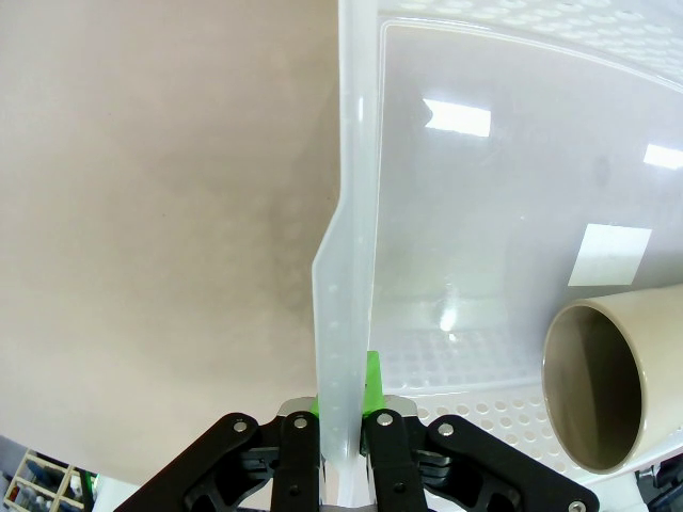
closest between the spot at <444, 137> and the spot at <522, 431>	the spot at <444, 137>
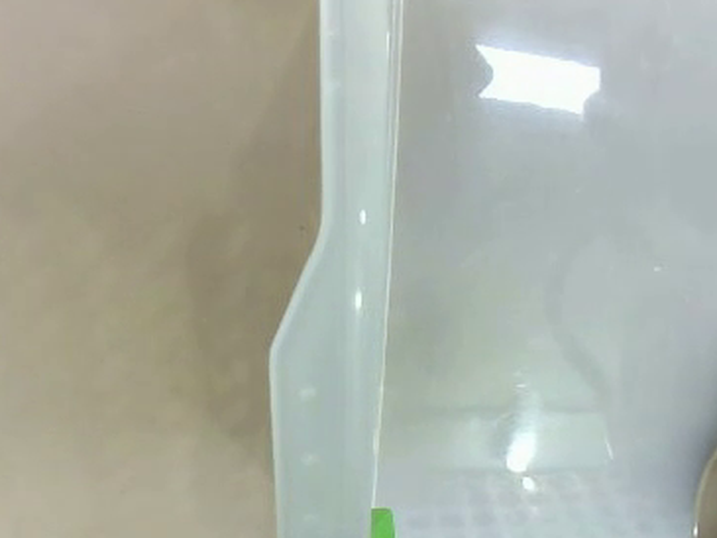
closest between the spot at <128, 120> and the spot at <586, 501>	the spot at <128, 120>
